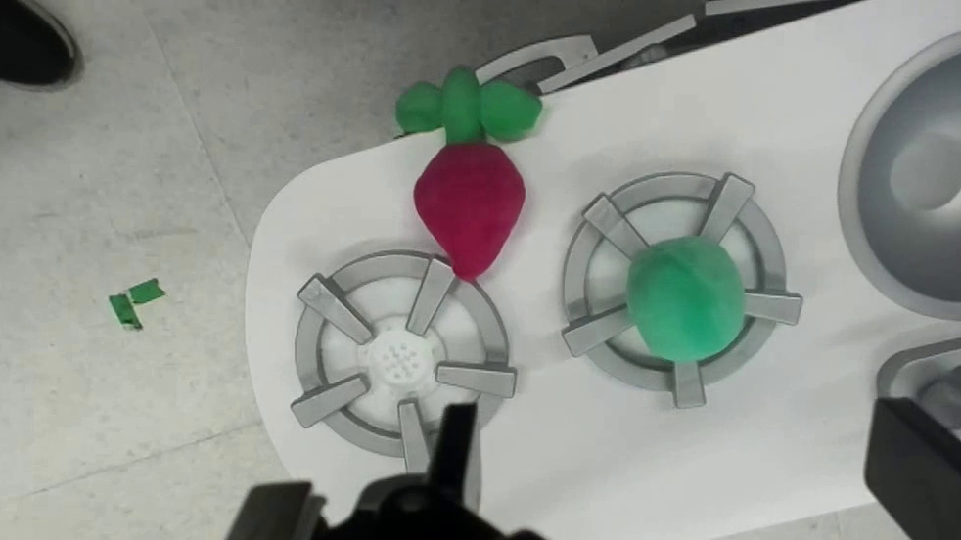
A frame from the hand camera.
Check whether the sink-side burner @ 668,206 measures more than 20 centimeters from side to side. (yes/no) no
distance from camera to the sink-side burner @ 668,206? 41.7 centimeters
